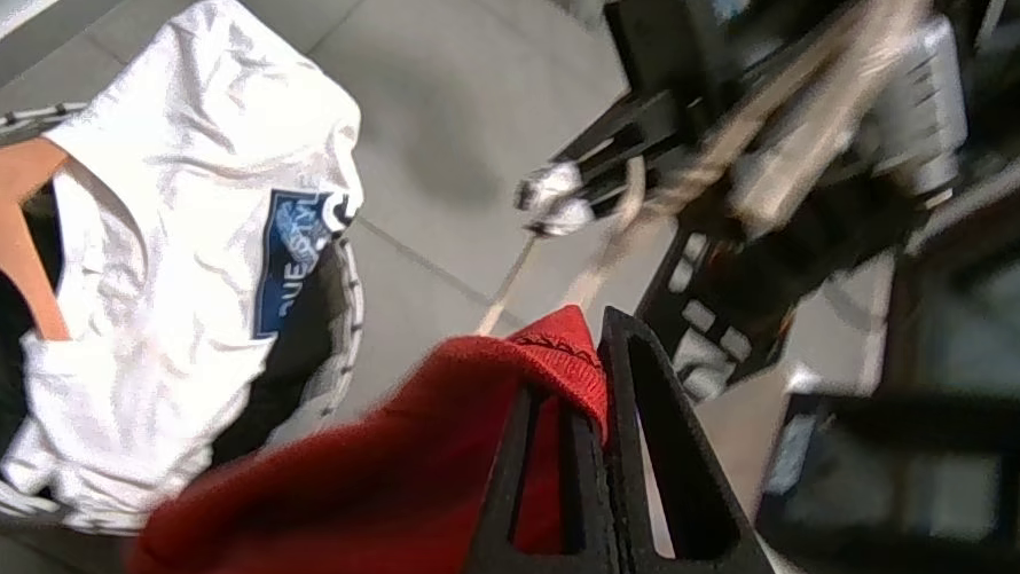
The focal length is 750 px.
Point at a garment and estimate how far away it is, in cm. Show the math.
Position in the image: (209, 193)
Opposite edges: (19, 487), (279, 38)
Size in pixels = sqrt((279 - 19)**2 + (487 - 38)**2) = 519 px
Real size ~ 43.2 cm
Depth = focal length * real size / size in pixels = 750 * 43.2 / 519 = 62.4 cm
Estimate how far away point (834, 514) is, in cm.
33.0
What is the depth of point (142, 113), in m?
0.643
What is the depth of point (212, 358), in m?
0.629
